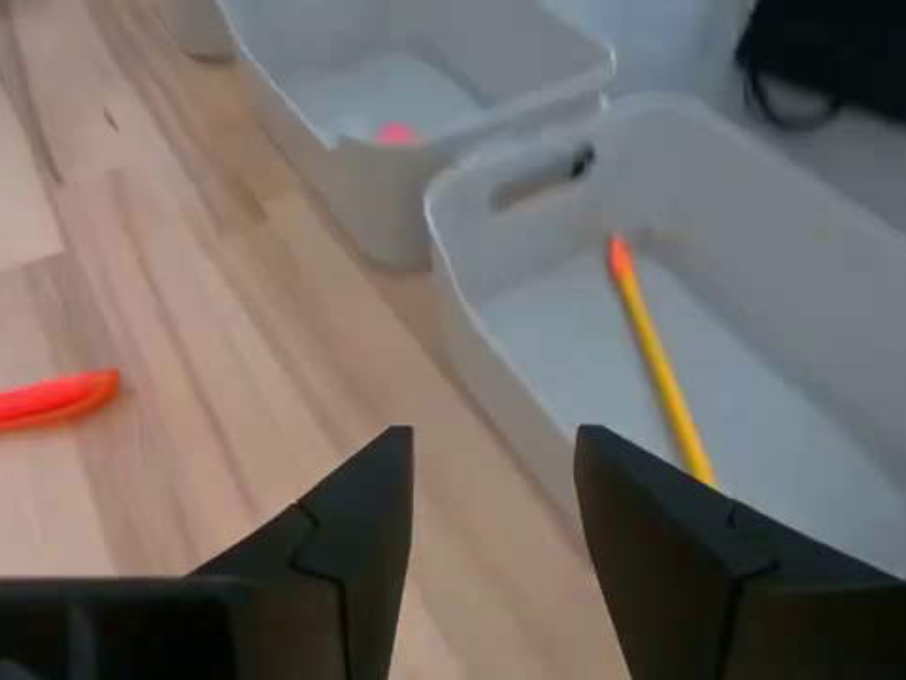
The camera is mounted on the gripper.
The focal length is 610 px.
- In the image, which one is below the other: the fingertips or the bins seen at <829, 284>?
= the fingertips
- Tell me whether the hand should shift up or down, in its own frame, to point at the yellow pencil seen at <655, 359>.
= down
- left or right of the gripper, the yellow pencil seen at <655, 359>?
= right
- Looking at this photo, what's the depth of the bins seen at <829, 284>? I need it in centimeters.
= 23.9
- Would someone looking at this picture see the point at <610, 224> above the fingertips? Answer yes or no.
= yes
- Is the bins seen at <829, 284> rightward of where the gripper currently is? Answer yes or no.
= yes
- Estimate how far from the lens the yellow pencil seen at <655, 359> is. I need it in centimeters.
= 26.7
